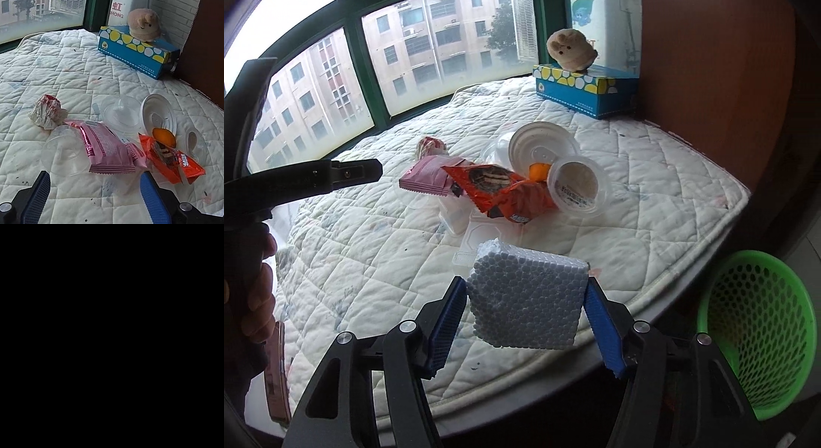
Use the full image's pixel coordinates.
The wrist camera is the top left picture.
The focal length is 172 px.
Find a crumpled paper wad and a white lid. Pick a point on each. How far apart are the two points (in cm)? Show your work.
Crumpled paper wad: at (46, 112), depth ≈ 25.9 cm
White lid: at (158, 114), depth ≈ 31.0 cm
Gap in the image plane ≈ 19.6 cm
Depth gap = 31.0 - 25.9 = 5.1 cm
Total distance = √(gap in the image plane² + depth gap²) = √(19.6² + 5.1²) = 20.3 cm
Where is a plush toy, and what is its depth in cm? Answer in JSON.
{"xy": [144, 24], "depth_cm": 33.7}
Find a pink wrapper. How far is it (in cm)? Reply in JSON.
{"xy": [105, 150], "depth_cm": 19.1}
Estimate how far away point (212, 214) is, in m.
0.206
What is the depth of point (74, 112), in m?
0.322
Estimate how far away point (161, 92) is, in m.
0.408
